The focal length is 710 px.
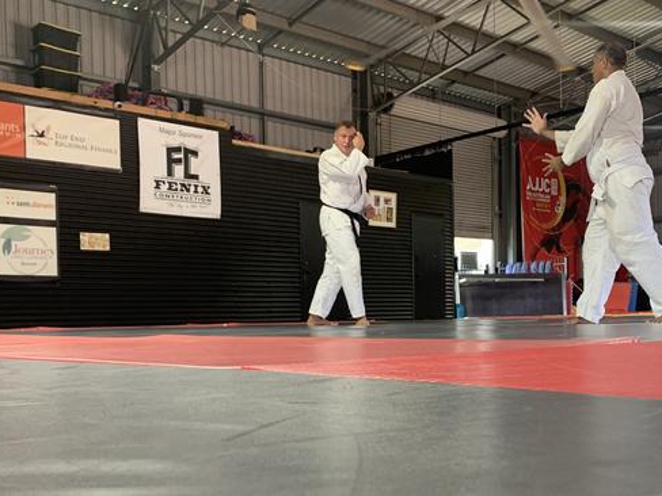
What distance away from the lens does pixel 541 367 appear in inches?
62.9

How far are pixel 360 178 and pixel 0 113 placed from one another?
3.37 meters

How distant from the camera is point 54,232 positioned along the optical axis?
22.6ft

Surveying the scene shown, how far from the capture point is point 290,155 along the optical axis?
9.02 meters

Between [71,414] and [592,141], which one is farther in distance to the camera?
[592,141]

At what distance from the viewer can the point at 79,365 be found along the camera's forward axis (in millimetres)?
2090

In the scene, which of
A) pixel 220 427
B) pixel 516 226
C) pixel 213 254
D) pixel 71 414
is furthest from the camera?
pixel 516 226

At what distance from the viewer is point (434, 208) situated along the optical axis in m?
10.9

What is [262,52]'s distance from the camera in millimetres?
12037

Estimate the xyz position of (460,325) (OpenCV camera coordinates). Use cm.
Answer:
(92, 55, 502)

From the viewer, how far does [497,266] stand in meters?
15.3

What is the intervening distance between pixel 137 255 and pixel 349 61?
6936 mm

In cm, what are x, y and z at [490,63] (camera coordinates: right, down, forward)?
(322, -374, 1426)

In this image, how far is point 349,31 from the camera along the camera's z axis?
12286 millimetres

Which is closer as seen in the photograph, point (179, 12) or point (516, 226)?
point (179, 12)

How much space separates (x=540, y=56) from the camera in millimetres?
14347

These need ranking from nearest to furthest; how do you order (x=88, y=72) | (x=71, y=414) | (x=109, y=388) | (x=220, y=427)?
1. (x=220, y=427)
2. (x=71, y=414)
3. (x=109, y=388)
4. (x=88, y=72)

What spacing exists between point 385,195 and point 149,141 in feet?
12.2

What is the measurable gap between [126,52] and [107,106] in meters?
3.70

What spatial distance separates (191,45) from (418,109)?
438cm

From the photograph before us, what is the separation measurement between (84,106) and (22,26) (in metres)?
3.33

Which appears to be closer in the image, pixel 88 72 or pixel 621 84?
pixel 621 84

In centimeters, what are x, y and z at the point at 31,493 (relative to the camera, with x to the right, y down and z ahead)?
(-25, 21, 62)
